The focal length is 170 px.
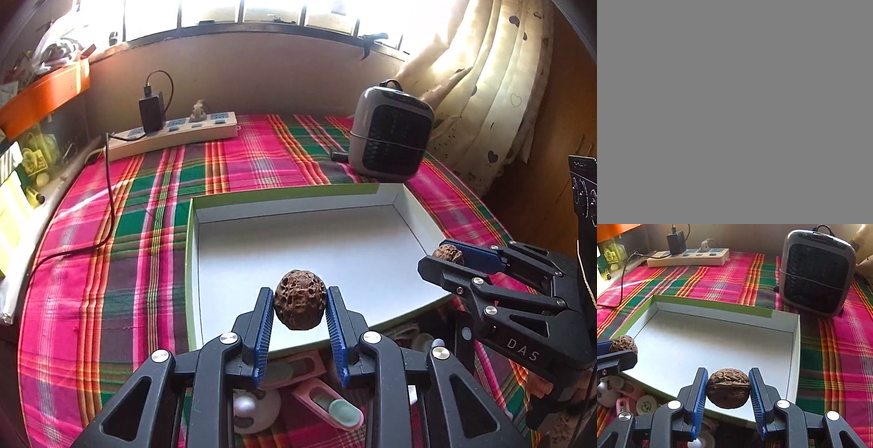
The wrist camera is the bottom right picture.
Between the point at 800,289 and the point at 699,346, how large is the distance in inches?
6.83

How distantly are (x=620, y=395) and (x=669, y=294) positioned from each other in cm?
22.2

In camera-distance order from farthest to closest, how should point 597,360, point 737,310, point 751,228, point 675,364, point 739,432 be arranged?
point 751,228 > point 737,310 > point 675,364 > point 739,432 > point 597,360

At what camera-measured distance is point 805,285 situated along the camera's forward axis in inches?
9.04

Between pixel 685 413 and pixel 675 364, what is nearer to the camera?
pixel 685 413

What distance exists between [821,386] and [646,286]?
15.95 inches

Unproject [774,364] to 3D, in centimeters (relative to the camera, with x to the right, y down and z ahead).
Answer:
(4.9, 3.5, 19.8)

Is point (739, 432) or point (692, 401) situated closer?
point (692, 401)

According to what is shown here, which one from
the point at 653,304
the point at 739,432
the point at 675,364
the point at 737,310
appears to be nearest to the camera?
the point at 739,432

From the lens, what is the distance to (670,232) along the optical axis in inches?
20.50

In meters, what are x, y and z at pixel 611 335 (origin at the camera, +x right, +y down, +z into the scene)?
(-0.222, 0.001, 0.243)

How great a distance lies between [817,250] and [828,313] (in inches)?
3.91

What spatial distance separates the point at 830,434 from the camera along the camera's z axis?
0.05 metres

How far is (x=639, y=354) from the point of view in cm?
21.0

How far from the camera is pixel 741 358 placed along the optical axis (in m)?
0.20

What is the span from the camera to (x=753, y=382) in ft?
0.33

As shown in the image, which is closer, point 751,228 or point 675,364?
point 675,364

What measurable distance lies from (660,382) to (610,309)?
0.25 m

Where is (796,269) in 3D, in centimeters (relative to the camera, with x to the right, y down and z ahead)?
(9.2, -9.8, 22.3)

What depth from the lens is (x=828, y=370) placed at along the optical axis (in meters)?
0.19

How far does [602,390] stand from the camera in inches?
5.86

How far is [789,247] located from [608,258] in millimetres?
659

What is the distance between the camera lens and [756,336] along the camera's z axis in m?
0.23
